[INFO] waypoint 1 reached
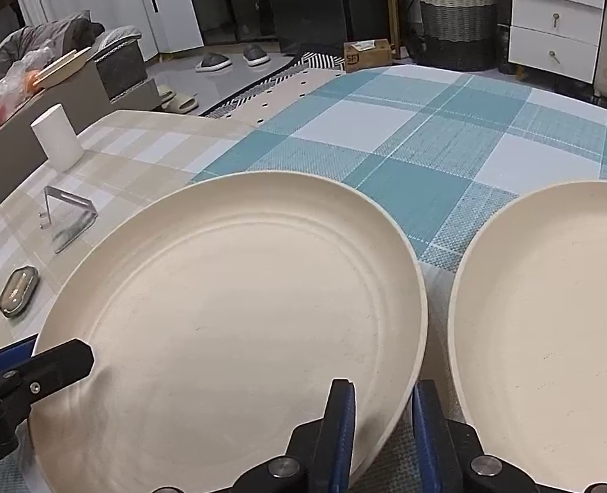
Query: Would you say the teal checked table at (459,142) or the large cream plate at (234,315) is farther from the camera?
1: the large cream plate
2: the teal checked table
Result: 2: the teal checked table
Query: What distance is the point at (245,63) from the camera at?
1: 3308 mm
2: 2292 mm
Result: 2: 2292 mm
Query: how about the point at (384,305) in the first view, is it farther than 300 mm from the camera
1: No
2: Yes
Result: 1: No
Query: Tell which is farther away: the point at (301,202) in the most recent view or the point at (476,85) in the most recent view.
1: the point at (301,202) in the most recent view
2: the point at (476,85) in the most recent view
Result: 2: the point at (476,85) in the most recent view
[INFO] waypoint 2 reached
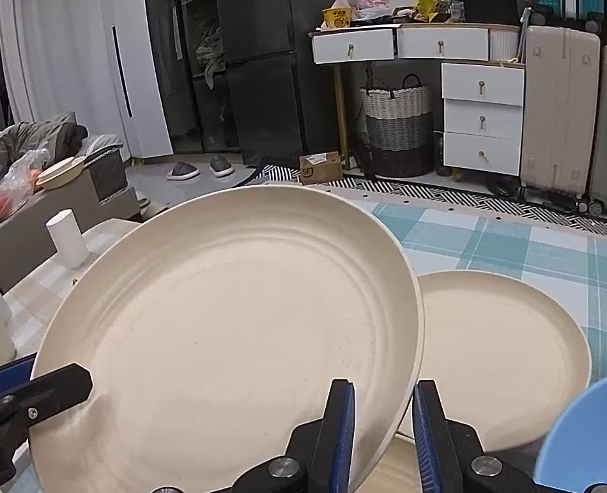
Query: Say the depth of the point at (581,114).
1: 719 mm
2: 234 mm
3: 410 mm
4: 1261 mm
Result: 4: 1261 mm
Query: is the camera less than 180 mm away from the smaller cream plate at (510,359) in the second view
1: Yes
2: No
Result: 2: No
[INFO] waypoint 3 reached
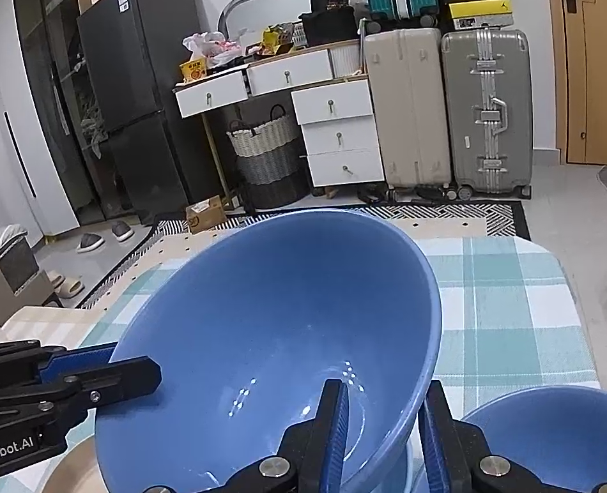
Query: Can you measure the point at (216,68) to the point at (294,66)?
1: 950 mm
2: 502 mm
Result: 2: 502 mm
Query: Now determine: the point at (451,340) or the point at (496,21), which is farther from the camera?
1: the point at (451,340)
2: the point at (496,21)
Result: 2: the point at (496,21)
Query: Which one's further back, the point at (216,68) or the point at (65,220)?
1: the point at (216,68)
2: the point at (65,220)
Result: 2: the point at (65,220)
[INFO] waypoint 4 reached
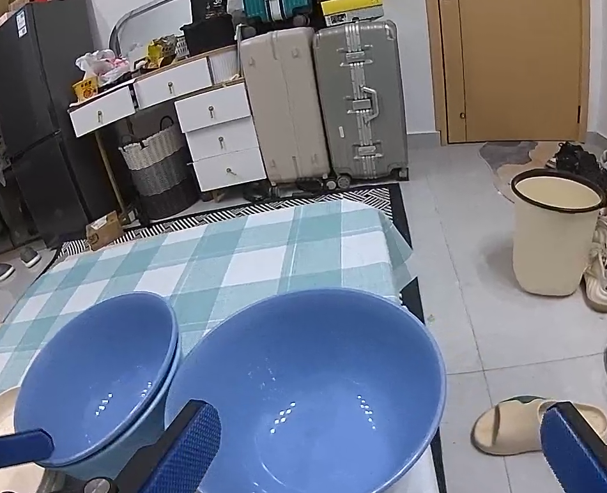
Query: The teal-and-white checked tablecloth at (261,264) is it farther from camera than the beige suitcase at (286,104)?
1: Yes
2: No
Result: 2: No
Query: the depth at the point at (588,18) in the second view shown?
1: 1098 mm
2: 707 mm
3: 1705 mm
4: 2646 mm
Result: 1: 1098 mm
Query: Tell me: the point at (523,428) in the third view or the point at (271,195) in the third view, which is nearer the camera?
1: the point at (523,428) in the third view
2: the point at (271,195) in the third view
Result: 1: the point at (523,428) in the third view
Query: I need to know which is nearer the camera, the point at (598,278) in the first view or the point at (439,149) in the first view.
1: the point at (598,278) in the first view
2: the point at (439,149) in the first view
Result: 1: the point at (598,278) in the first view
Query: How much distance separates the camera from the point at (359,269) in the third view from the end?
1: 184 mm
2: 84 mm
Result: 1: 184 mm
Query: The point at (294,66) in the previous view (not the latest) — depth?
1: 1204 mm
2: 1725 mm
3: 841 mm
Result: 2: 1725 mm
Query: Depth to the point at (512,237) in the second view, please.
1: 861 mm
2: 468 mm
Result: 2: 468 mm
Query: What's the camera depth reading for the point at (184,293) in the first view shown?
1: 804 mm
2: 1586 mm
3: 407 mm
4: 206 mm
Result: 4: 206 mm
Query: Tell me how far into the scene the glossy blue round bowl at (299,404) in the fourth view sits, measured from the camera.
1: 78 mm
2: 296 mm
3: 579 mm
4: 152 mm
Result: 2: 296 mm
